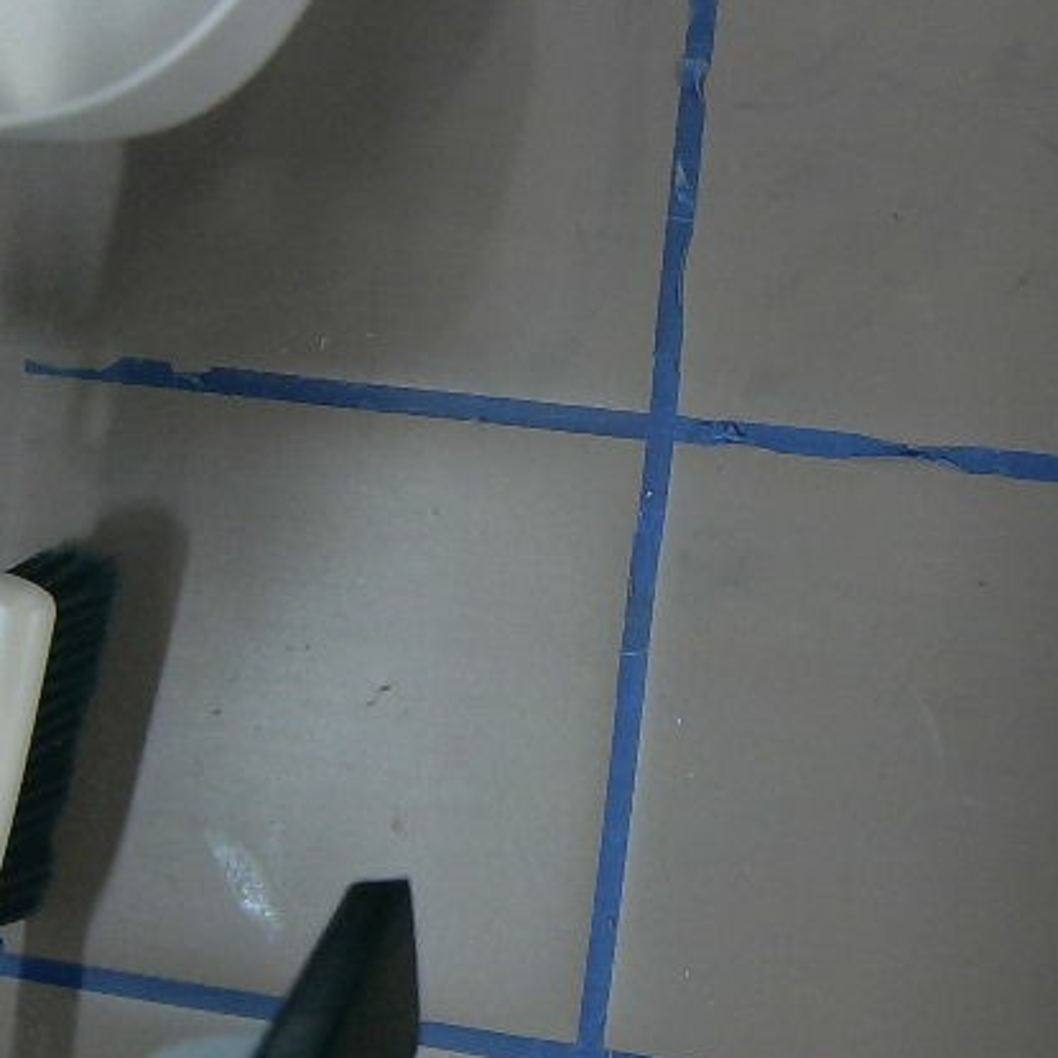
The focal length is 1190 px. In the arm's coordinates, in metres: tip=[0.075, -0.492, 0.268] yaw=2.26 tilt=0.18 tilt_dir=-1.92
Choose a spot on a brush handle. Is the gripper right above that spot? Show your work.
Brush handle: at (1, 615)
Spot straight below the gripper: (785, 662)
Error right in the picture ~ -0.267 m
Error up in the picture ~ 0.026 m
Picture right, in the arm's axes = (cos(yaw), sin(yaw)) = (cos(2.26), sin(2.26)) = (-0.636, 0.772)
Picture up, in the arm's axes = (-sin(yaw), cos(yaw)) = (-0.772, -0.636)
Move = error right * picture right + error up * picture up = -0.267 * (-0.636, 0.772) + 0.026 * (-0.772, -0.636) = (0.150, -0.223) m
Target = tip + move = (0.075, -0.492) + (0.150, -0.223) = (0.225, -0.715) m
Length of the move = sqrt(0.150**2 + (-0.223)**2) = 0.269 m
Lined up (within 0.02 m)? 0.269 >= 0.02, so no
